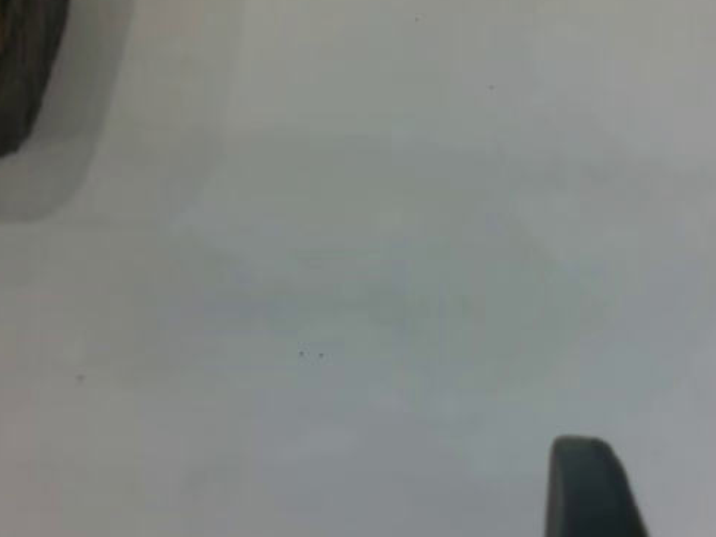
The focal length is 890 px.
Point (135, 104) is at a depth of 51 centimeters.
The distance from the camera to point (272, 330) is 45 centimeters.
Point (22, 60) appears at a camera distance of 42 centimeters.
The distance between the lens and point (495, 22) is 55 centimeters.
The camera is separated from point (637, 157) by 50 centimeters.
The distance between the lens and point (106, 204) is 48 centimeters.
